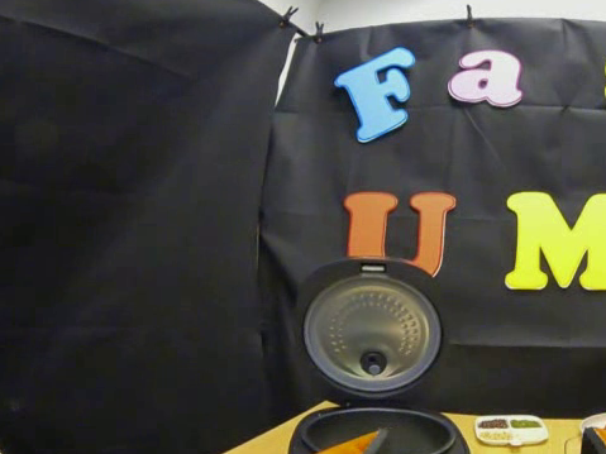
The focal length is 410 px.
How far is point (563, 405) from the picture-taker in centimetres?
77.5

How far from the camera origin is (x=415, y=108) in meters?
1.158

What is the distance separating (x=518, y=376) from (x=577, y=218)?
51.2 cm

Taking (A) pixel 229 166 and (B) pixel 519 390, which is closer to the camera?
(B) pixel 519 390

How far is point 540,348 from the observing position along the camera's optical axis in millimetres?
838

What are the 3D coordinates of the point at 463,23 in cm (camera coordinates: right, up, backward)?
(45.0, 80.4, -114.7)

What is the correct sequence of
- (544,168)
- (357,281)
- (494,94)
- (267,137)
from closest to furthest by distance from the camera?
1. (357,281)
2. (544,168)
3. (494,94)
4. (267,137)

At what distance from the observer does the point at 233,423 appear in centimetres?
107.2

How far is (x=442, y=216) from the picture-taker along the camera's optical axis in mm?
1051

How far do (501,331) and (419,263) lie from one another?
0.305 meters

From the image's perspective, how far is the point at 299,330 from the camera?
1.832ft

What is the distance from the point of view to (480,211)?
1.005 m

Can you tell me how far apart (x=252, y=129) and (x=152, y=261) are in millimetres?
542

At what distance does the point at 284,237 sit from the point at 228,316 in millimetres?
311

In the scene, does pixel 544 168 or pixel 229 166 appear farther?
pixel 229 166

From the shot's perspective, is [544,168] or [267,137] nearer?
[544,168]

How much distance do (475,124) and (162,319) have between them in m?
1.055

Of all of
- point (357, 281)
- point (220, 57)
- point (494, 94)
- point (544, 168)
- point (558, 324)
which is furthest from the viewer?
point (220, 57)

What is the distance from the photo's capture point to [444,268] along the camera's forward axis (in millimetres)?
1015

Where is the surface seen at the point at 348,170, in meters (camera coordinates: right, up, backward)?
(0.132, 0.193, -1.218)

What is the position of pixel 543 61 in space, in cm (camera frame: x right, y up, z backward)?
(66.2, 60.9, -98.4)

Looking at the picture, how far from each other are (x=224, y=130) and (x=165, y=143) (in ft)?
0.682

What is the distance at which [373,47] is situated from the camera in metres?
1.281
